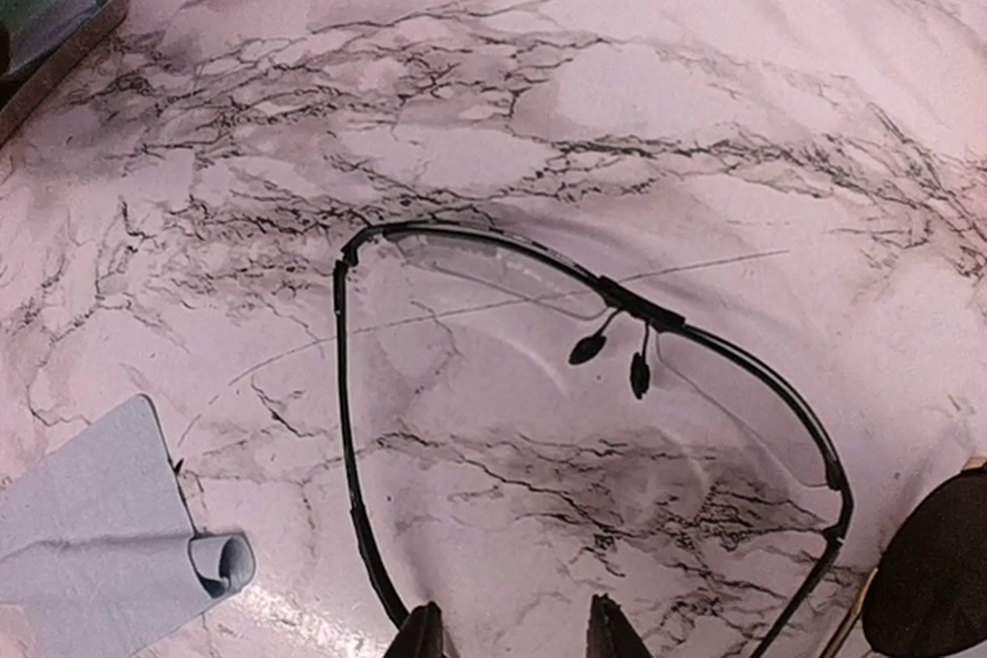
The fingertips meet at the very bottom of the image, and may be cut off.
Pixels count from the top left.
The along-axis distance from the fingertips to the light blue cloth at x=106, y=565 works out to 4.2 centimetres.
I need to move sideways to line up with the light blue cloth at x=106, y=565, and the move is 14.2 centimetres left.
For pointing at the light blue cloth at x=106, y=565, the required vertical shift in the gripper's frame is down.
